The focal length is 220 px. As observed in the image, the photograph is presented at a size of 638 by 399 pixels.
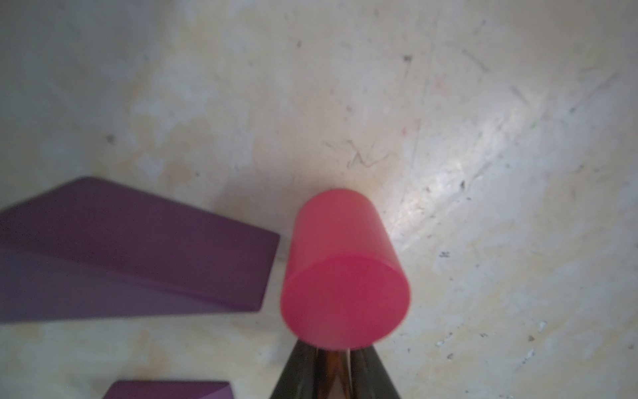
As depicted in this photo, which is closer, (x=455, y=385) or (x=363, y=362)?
(x=363, y=362)

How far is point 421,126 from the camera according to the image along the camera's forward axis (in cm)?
6.1

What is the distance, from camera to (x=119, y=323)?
92mm

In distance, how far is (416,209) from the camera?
73 millimetres

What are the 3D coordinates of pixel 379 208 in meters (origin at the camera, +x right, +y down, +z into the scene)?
(0.017, -0.001, 0.072)

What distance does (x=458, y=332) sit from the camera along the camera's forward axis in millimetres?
104

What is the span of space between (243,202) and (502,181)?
8.1 centimetres

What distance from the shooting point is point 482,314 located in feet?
0.32

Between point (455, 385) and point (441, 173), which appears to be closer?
point (441, 173)

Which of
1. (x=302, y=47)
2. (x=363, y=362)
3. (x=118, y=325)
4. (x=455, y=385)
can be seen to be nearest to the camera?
(x=302, y=47)

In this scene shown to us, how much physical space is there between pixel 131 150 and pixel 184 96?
2.2 cm

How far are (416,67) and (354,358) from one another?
82mm

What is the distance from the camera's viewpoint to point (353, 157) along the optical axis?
0.209ft

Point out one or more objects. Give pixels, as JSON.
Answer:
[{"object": "pink cylinder", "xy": [345, 297]}]

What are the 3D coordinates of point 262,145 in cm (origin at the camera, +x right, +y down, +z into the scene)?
(-1.8, -1.7, 6.1)

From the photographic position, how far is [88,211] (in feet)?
0.17

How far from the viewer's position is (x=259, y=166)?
64mm

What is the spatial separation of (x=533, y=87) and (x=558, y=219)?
4.6 cm
